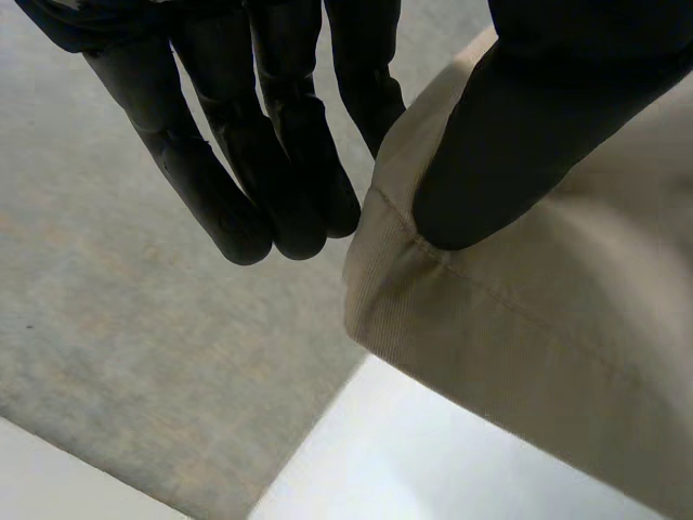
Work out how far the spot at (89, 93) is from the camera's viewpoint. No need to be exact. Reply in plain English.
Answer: The camera depth at the spot at (89, 93) is 0.62 m.
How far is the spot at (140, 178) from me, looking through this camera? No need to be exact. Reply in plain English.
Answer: Relative to the camera, the spot at (140, 178) sits at a depth of 0.65 m.
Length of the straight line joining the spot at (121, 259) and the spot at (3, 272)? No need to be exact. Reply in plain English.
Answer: From the spot at (121, 259) to the spot at (3, 272) it is 0.15 m.
